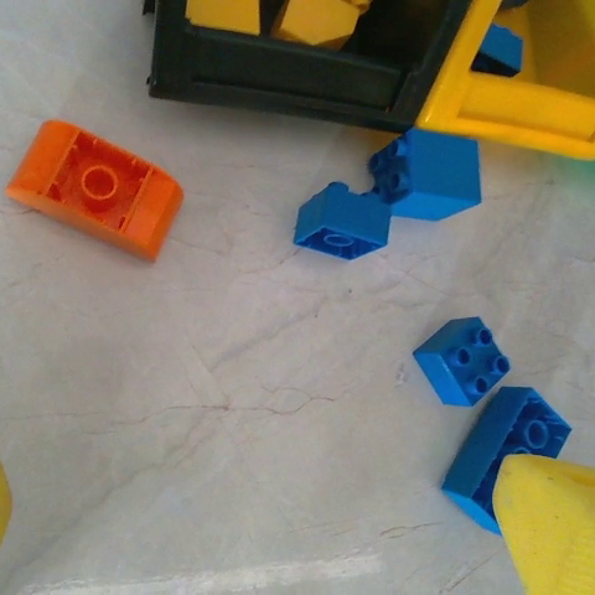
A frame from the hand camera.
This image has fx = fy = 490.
**Question:** Up or down, and how much, to bring the fingers in line with the upturned orange lego located at (96, 189) in the wrist camera picture?
**Answer:** Up by 1.1in.

**Question:** How far laterally do the gripper fingers have to travel to be aligned with the upturned orange lego located at (96, 189)?
**Answer:** Left by 2.3in.

**Question:** From the fingertips, how far forward (along the gripper axis) is the upturned orange lego located at (96, 189)?
**Answer:** ~4.7in.

